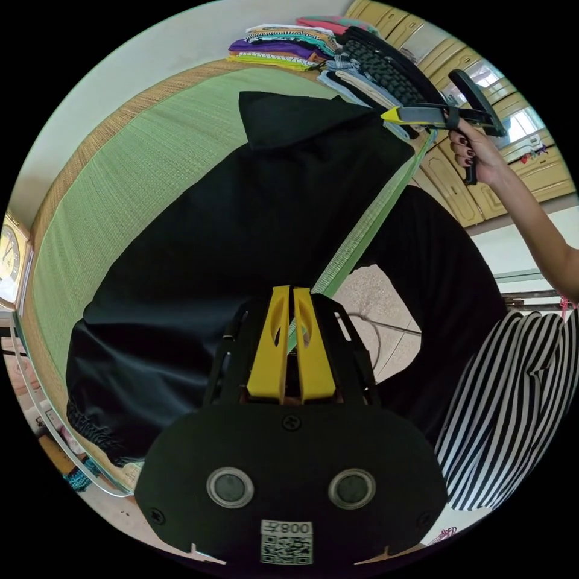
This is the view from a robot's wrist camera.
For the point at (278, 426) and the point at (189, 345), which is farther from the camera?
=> the point at (189, 345)
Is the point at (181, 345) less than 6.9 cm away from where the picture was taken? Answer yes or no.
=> no
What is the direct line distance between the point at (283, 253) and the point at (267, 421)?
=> 15.4 cm
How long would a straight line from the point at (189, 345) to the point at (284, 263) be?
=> 14.6 cm
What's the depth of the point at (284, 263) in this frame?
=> 17.5 cm
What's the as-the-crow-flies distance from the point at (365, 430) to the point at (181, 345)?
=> 20.0 cm
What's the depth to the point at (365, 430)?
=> 4.3 cm
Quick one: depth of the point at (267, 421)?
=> 4.7 cm
